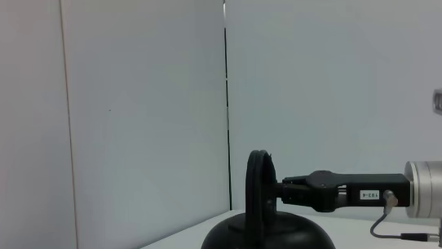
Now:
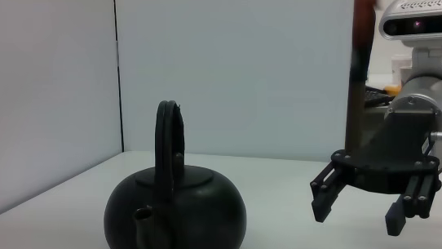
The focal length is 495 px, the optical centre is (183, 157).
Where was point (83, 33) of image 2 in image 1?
[196, 100]
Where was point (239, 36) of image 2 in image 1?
[345, 99]
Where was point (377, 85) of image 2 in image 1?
out of view
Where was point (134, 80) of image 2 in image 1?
[242, 142]
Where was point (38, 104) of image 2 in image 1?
[154, 162]
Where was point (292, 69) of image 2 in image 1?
[401, 131]
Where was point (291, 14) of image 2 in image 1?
[398, 76]
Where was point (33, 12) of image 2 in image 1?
[153, 83]
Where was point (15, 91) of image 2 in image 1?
[135, 150]
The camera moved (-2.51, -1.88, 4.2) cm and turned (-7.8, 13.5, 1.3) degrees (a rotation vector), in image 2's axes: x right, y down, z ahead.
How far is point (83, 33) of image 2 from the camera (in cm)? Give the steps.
In image 1: (196, 100)
Lens distortion: small
Without the rotation = (196, 100) rotated by (7.8, -13.5, -1.3) degrees = (74, 29)
Parallax in x = 74 - 83 = -9 px, too small to triangulate
Estimated depth ≈ 79.2 cm
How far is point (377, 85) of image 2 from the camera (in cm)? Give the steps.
In image 1: out of view, so can't triangulate
Estimated depth ≈ 201.4 cm
